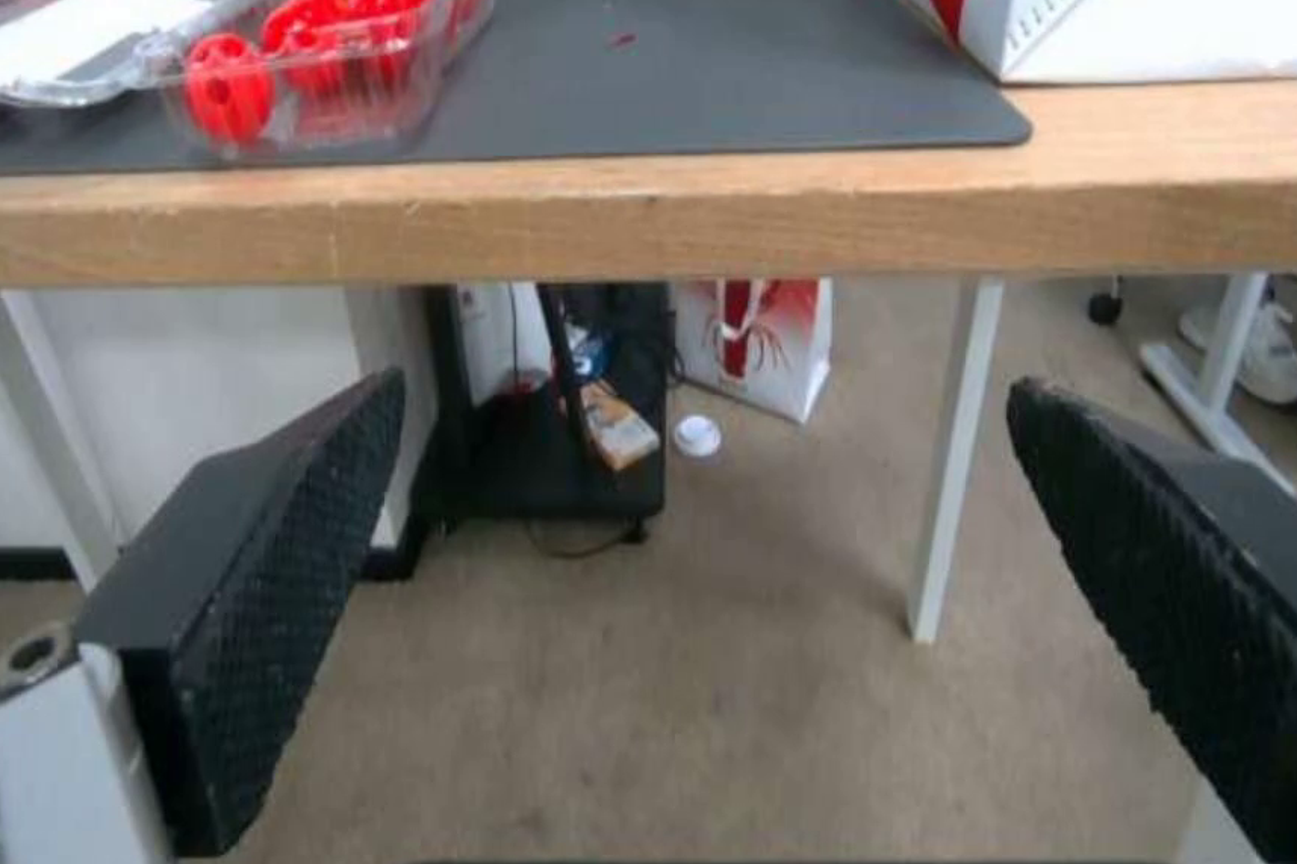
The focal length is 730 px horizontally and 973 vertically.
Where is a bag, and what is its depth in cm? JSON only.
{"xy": [752, 338], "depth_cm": 147.4}
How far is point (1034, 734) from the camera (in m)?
0.973
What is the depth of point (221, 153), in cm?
25.1
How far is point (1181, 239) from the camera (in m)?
0.215
